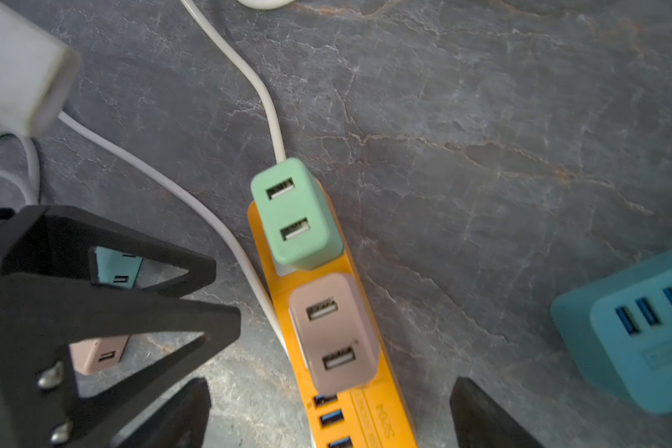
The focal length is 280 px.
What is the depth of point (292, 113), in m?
0.210
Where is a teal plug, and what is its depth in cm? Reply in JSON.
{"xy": [301, 231], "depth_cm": 11.6}
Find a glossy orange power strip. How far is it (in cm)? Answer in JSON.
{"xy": [375, 424], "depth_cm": 14.2}
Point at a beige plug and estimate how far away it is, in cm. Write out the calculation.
Pixel: (339, 345)
Edge pixels: (300, 345), (370, 320)
Apparent span = √((370 − 300)² + (345 − 320)²) = 74 px
Physical span ≈ 2.8 cm
Depth = focal length × physical span ÷ apparent span = 280 × 2.8 ÷ 74 = 10.6 cm
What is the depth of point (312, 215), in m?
0.115
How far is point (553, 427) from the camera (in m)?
0.152
